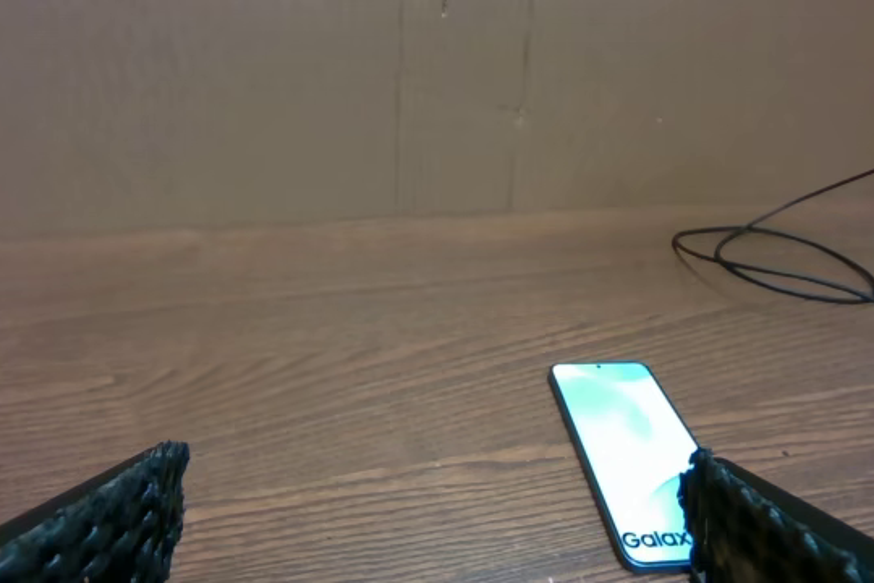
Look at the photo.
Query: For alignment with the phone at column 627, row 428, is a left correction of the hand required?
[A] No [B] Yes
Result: [A] No
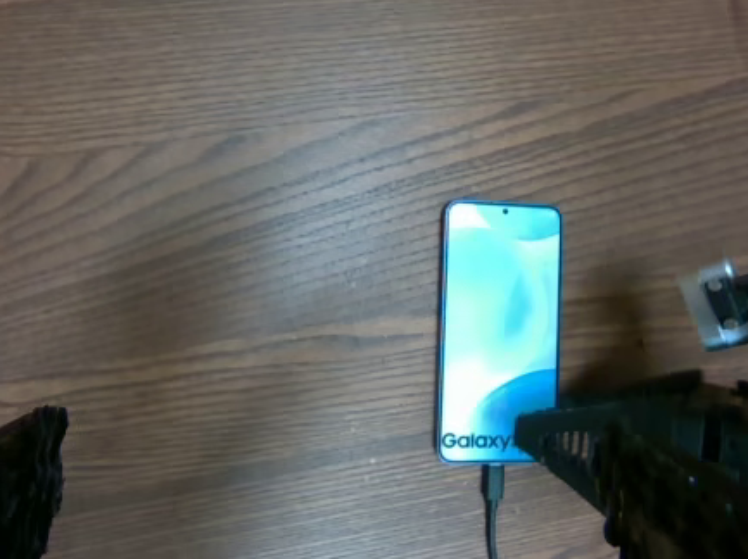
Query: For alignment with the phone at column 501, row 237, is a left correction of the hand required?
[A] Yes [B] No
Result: [B] No
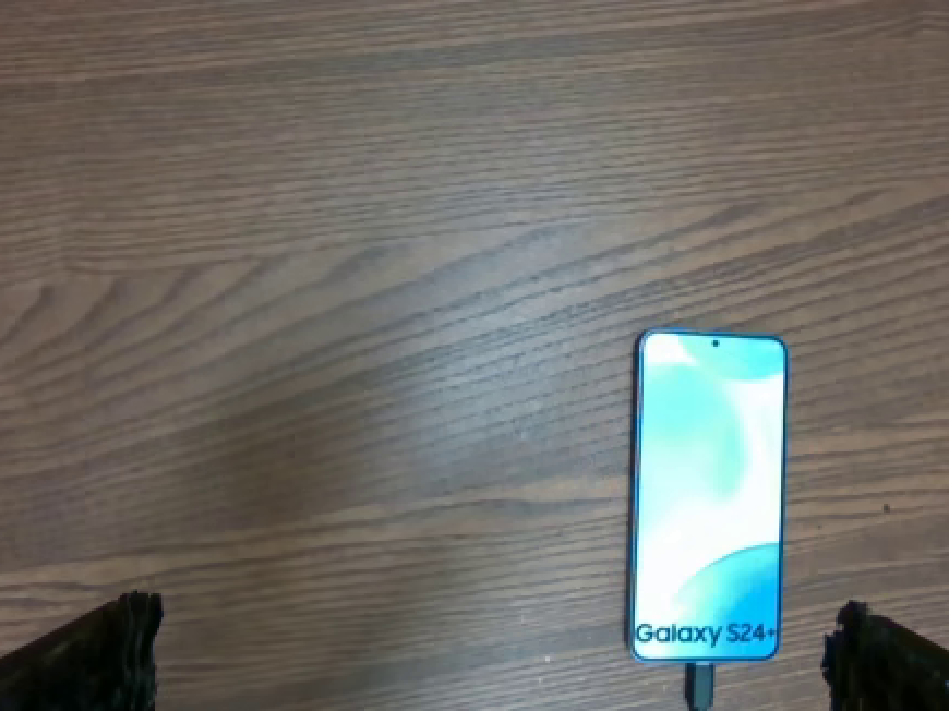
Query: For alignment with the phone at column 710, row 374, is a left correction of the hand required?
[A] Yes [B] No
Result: [B] No
